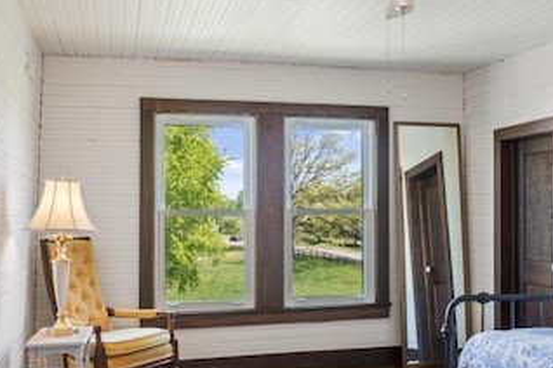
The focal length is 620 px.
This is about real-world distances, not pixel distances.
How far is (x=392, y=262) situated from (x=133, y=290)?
7.27 feet

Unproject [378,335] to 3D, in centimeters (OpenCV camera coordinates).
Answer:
(88, 133, 536)

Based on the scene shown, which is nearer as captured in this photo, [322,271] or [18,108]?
[18,108]

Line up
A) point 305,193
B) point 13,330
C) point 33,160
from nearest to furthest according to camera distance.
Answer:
point 13,330, point 33,160, point 305,193

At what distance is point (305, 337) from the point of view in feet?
17.1

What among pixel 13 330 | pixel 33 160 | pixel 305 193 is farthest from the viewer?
pixel 305 193

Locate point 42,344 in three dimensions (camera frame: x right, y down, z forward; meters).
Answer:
(-1.23, 0.85, 3.22)

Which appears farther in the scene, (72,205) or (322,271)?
(322,271)

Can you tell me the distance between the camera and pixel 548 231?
15.4 feet

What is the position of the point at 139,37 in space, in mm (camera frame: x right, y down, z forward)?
(-970, -1034, 4495)

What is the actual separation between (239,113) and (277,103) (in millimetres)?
336

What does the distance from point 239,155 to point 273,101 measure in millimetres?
533

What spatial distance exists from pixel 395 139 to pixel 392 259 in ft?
3.43

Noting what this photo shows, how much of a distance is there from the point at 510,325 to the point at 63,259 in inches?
134

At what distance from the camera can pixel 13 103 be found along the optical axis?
11.9 feet

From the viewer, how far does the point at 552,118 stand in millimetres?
4562

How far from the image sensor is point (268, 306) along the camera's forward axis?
5.15m

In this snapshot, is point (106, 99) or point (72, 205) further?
point (106, 99)

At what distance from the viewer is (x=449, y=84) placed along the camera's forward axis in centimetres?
565

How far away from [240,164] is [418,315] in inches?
79.6

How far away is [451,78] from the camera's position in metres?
5.65

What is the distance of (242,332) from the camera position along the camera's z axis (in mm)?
5073

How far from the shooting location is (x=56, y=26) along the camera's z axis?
4.22 metres
